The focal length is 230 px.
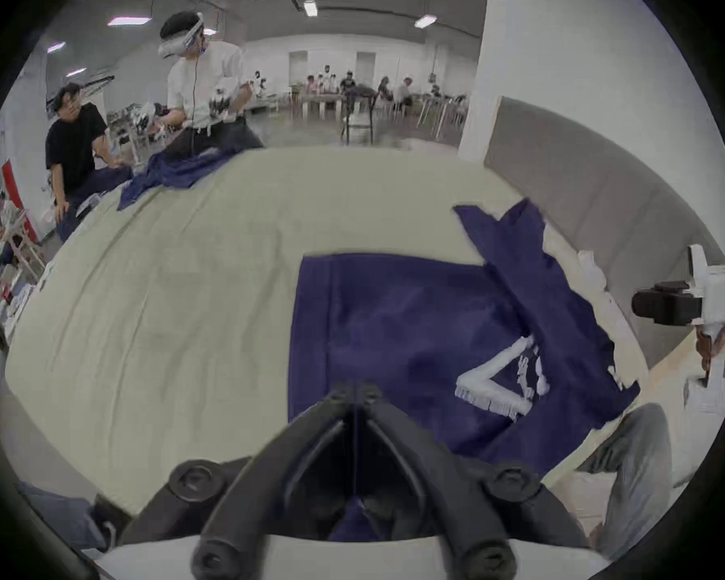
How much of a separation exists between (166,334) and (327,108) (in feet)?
25.995

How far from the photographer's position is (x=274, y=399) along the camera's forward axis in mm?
234

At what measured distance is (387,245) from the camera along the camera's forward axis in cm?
42.9

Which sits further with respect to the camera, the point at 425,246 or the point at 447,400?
the point at 425,246

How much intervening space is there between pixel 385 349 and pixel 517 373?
0.193 m

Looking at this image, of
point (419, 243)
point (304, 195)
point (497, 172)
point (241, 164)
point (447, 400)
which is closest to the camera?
point (447, 400)

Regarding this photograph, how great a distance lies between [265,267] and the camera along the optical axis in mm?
362

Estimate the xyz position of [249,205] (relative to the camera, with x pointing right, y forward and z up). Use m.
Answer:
(-0.271, 0.487, 0.202)

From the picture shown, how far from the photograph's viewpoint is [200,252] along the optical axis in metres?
0.372

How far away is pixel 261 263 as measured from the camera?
36.7 cm

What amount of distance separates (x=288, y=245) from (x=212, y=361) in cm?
24.2

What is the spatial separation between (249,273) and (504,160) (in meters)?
1.080

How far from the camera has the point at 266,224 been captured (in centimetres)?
44.1

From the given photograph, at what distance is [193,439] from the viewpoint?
0.182m

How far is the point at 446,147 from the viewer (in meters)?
3.066

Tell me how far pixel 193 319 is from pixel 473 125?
5.470ft

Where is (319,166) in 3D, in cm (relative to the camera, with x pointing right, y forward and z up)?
(-13.9, 67.4, 40.1)

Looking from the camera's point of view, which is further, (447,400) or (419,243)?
(419,243)

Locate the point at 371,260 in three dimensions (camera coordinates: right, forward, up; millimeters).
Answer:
(15, 372, 48)

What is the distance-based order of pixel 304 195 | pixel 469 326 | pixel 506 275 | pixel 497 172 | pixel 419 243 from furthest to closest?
1. pixel 497 172
2. pixel 304 195
3. pixel 419 243
4. pixel 506 275
5. pixel 469 326

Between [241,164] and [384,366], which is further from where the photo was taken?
[241,164]

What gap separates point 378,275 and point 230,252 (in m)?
0.273

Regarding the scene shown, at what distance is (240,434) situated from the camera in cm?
20.1
